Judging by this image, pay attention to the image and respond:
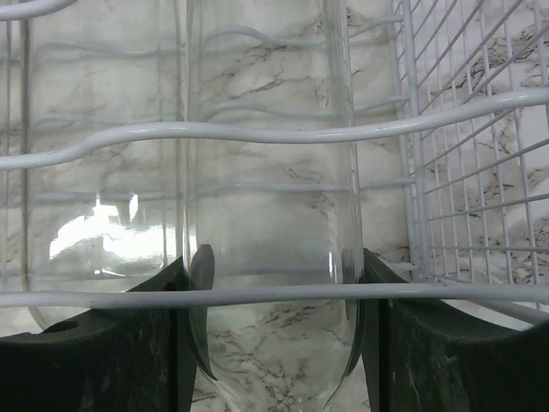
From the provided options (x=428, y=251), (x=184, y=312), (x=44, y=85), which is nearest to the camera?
(x=184, y=312)

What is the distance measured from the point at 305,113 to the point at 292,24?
52 millimetres

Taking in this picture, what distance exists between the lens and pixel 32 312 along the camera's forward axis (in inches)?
8.03

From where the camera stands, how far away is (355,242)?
19.8 centimetres

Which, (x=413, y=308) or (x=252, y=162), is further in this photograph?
(x=252, y=162)

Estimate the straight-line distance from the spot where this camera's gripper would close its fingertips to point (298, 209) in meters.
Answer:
0.055

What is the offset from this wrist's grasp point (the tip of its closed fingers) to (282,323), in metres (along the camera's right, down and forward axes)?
(0.001, 0.043, 0.049)

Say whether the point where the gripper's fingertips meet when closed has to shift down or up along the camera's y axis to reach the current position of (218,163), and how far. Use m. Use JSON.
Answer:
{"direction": "up", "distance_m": 0.043}

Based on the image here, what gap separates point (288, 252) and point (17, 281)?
5.83 inches

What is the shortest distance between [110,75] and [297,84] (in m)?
0.105

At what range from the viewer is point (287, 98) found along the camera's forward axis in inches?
8.24

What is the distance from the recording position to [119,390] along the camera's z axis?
2.72 inches

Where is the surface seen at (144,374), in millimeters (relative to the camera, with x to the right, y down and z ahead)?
(-27, 36, 80)

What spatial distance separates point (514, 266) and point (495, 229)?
0.022 metres

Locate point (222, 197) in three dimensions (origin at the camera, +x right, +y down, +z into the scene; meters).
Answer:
(-0.028, -0.004, 0.206)

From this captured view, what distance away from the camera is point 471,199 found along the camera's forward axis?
0.632ft

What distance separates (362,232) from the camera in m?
0.196

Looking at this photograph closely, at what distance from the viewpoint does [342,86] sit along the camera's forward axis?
20.6 cm

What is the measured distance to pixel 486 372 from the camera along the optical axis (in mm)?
47

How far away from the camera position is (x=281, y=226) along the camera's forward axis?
200 mm

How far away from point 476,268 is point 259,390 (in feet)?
0.431

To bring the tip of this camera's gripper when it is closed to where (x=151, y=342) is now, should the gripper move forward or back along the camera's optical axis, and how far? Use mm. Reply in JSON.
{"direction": "back", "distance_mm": 66}

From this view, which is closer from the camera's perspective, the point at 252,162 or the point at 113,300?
the point at 113,300

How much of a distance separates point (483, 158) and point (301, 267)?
115 mm

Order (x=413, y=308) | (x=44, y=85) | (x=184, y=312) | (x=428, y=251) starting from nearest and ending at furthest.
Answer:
(x=413, y=308)
(x=184, y=312)
(x=428, y=251)
(x=44, y=85)

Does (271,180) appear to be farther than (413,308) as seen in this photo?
Yes

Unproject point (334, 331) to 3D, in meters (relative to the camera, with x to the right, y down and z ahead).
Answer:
(0.033, 0.067, 0.197)
